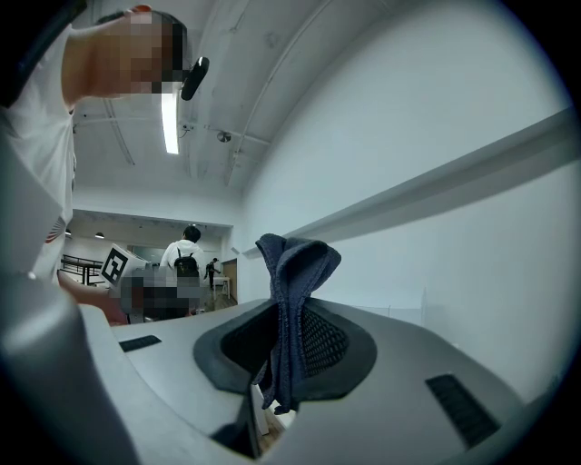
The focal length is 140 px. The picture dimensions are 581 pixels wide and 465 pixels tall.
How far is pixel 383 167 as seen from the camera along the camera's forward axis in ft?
1.954

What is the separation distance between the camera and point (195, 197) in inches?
107.78

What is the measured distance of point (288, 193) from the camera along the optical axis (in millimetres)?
1412

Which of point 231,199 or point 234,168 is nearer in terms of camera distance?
point 234,168

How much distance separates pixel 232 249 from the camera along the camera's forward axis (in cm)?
311.1

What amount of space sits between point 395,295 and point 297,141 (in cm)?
161.1

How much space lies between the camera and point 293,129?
1.456m

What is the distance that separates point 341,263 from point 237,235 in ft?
8.710

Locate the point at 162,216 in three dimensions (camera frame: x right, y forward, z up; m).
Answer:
(-2.656, 2.255, 0.258)

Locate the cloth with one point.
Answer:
(296,268)

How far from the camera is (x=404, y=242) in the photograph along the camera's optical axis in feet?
2.036

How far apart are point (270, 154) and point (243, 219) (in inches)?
59.39

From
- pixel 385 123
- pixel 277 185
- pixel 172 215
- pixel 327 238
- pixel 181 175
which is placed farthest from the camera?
pixel 181 175

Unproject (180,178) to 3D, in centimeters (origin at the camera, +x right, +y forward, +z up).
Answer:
(-257.2, 260.1, 118.2)

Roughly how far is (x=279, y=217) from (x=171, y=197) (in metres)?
2.702

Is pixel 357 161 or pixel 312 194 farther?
pixel 312 194

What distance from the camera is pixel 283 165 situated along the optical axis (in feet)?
5.140

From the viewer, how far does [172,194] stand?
244.0 centimetres
